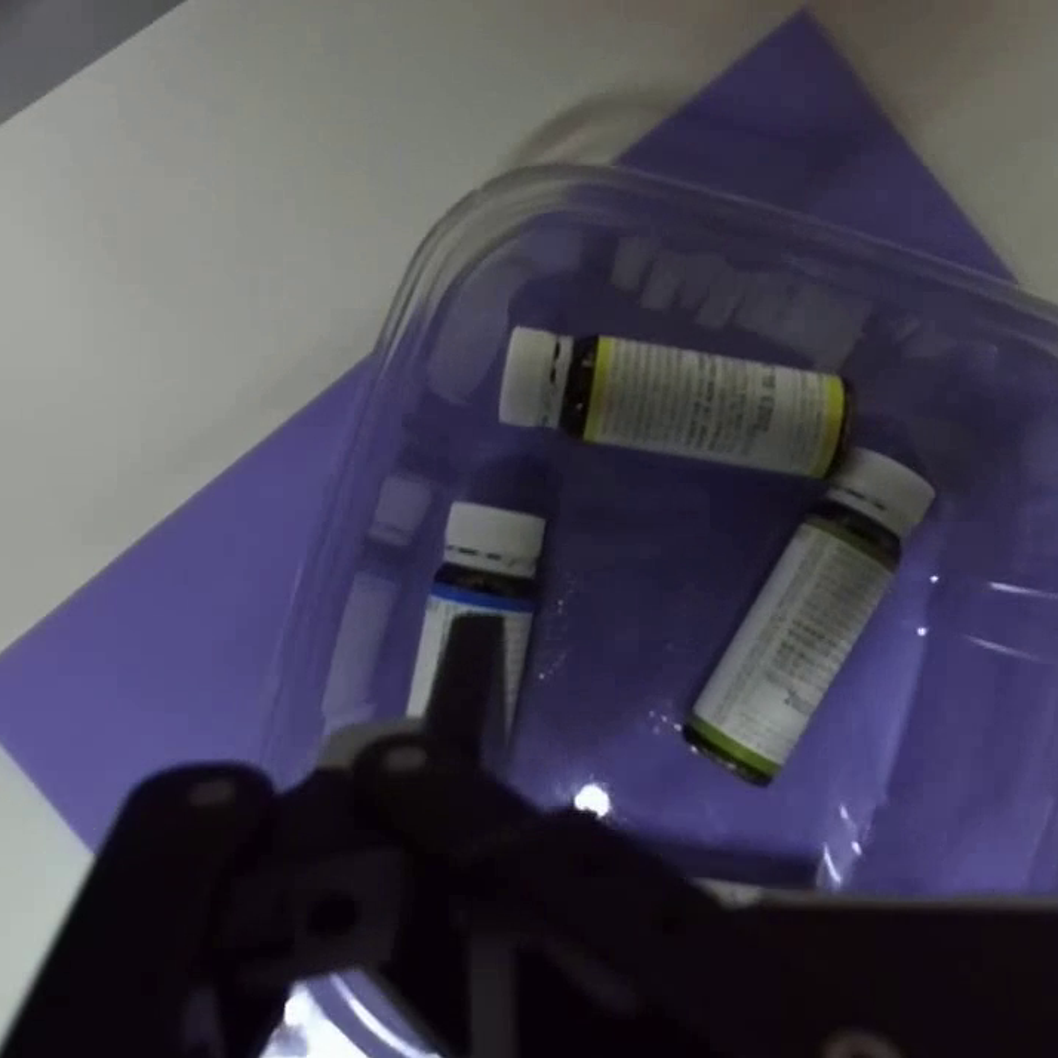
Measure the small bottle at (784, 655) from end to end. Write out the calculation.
True size ≈ 7.9 cm
Opposite edges: (721, 762), (898, 463)
Apparent size = √((898 - 721)² + (762 - 463)²) = 347 px
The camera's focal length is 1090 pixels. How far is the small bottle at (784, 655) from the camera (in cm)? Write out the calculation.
Distance = focal length · true size / apparent size = 1090 · 7.9 / 347 = 24.8 cm
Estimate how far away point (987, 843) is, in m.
0.27
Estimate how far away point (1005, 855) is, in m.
0.27
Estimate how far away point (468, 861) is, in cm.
9.4
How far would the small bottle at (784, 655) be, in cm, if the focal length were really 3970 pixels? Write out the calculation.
Distance = focal length · true size / apparent size = 3970 · 7.9 / 347 = 90.4 cm
